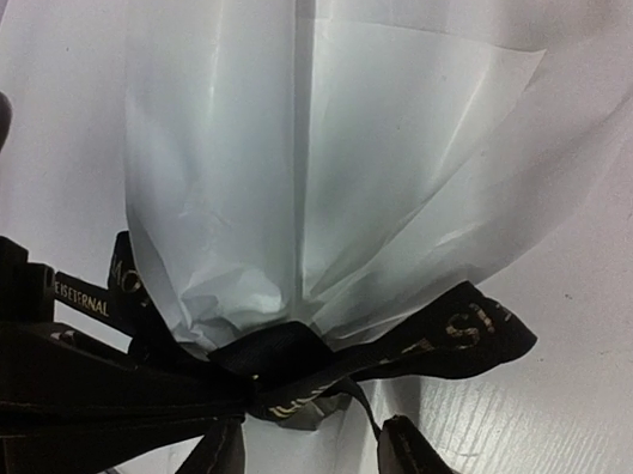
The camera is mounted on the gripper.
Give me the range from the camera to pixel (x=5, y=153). Approx. 38.3 centimeters
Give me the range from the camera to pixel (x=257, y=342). Approx. 12.6 centimeters
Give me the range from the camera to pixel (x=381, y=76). Approx. 16.1 centimeters
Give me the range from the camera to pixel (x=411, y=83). Approx. 15.4 centimeters
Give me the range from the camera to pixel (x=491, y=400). Approx. 14.0 centimeters
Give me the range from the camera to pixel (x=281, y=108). Approx. 18.6 centimeters
